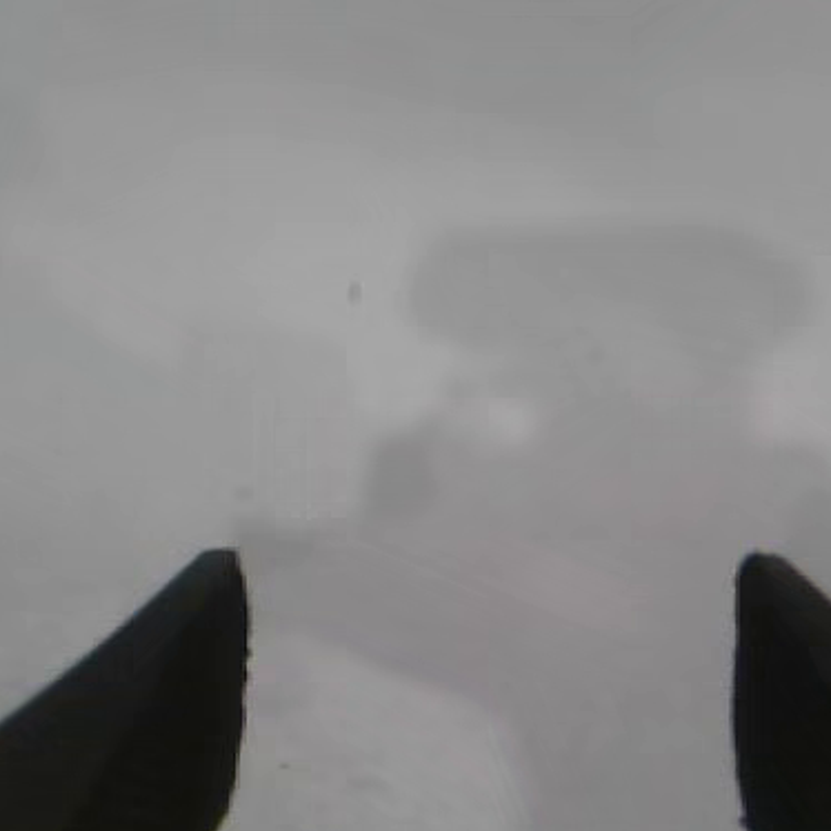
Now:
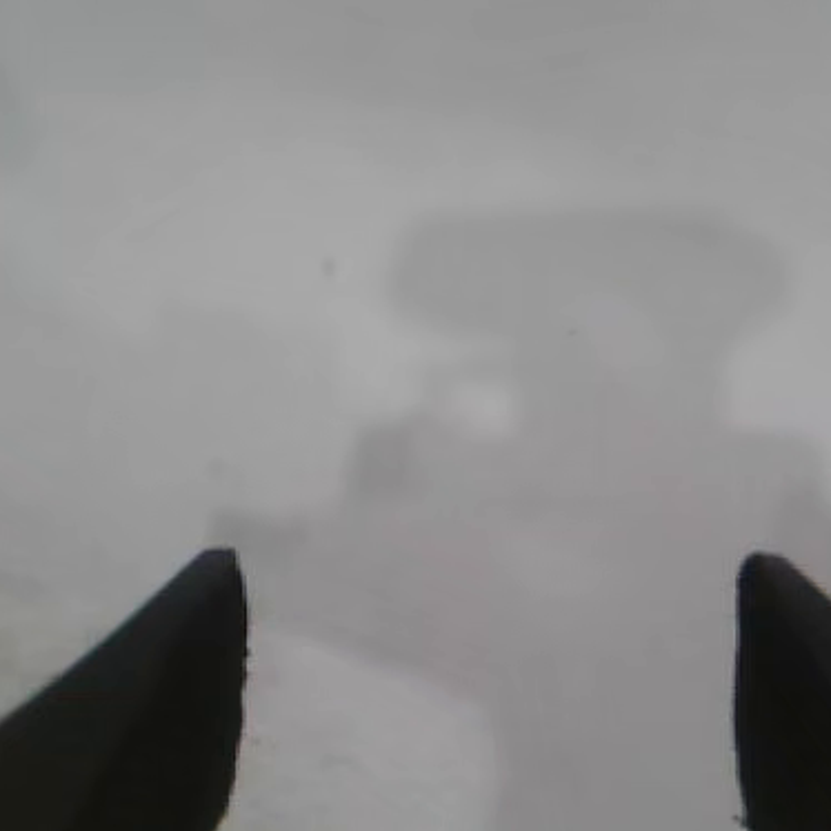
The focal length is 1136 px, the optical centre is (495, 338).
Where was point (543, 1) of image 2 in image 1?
[555, 17]
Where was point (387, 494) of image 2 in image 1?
[403, 509]
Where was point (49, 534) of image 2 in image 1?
[68, 551]
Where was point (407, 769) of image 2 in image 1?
[425, 785]
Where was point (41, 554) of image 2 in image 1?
[59, 571]
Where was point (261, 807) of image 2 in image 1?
[278, 823]
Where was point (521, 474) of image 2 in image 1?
[536, 488]
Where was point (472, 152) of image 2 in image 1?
[485, 167]
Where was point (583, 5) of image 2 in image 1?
[595, 21]
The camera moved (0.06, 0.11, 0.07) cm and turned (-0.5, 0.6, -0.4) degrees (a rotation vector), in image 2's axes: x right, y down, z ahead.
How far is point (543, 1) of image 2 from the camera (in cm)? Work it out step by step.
Same point in image 1: (555, 17)
Lens distortion: small
With the camera's turn undone = (555, 17) rotated by (0.5, -0.6, 0.4) degrees = (545, 7)
Disparity in y = 7 − 1 = 6 px, too small to triangulate
Depth by eye ≈ 27.3 cm
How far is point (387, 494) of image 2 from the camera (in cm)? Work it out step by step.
Same point in image 1: (403, 509)
Lens distortion: small
With the camera's turn undone = (403, 509) rotated by (0.5, -0.6, 0.4) degrees = (390, 498)
Disparity in y = 498 − 494 = 4 px, too small to triangulate
Depth by eye ≈ 26.6 cm
